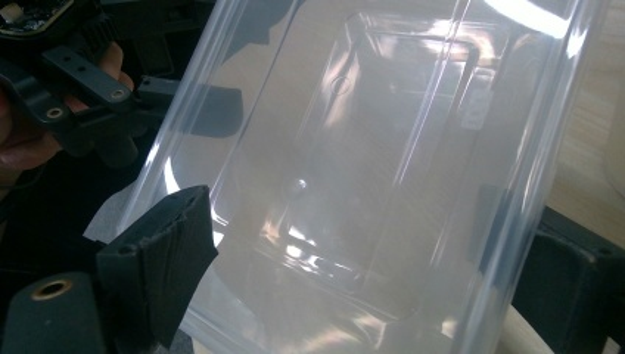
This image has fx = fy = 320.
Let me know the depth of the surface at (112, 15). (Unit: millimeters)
About 167 millimeters.
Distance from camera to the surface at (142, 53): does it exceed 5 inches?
yes
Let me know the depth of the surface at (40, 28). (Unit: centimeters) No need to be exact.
It's 14 centimeters away.
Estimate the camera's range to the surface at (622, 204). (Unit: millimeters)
About 125 millimeters from the camera.
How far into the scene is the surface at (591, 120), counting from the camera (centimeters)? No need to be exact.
About 15 centimeters from the camera.
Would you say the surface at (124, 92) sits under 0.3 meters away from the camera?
yes
